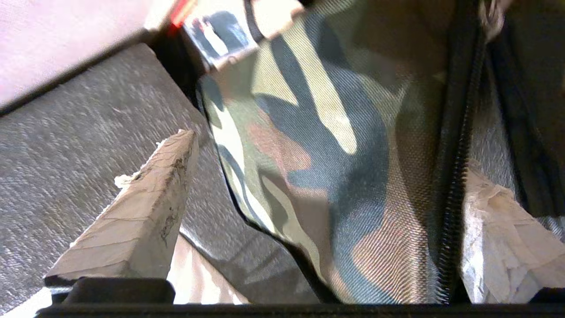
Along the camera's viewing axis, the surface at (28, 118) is 19.6 inches out.
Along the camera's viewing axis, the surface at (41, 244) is 20.4 inches out.
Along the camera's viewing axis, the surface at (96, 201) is 22.0 inches out.
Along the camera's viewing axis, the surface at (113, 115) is 22.0 inches out.
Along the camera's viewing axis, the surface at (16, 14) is 10.4 inches out.
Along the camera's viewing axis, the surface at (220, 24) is 20.3 inches out.
